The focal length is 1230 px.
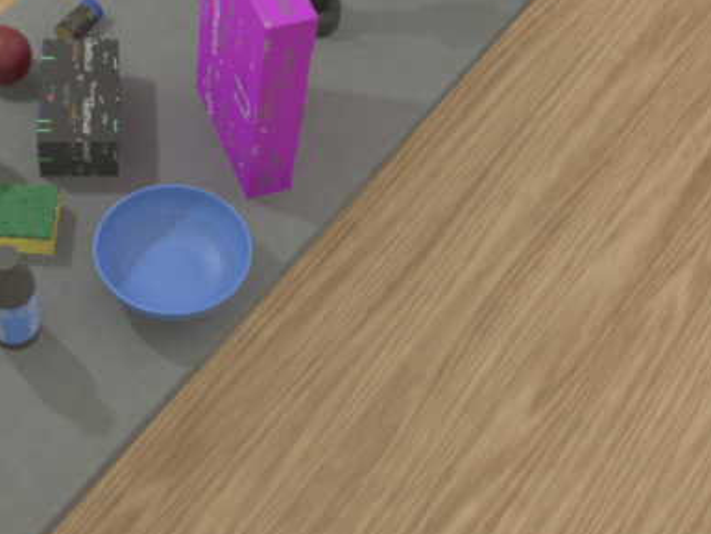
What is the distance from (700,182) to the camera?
2471 millimetres

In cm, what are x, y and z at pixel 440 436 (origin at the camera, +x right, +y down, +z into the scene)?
(13.9, 28.1, 207.4)

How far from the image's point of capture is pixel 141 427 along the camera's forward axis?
4.191 ft

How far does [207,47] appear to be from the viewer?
1.43m

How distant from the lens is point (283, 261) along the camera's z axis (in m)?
1.41

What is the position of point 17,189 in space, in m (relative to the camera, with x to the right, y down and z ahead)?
(-0.381, -0.087, 1.368)

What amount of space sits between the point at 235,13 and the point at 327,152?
0.26m

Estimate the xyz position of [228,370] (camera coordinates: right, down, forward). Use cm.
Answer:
(-21.6, 17.5, 208.6)

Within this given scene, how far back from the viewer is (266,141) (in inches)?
53.87

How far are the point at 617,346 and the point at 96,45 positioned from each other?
1.16m

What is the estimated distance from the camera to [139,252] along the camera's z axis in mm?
1378

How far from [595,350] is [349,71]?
85.7 centimetres

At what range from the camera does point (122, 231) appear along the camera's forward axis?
53.95 inches

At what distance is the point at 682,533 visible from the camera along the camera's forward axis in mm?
2041

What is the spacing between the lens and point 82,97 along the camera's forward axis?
4.649ft
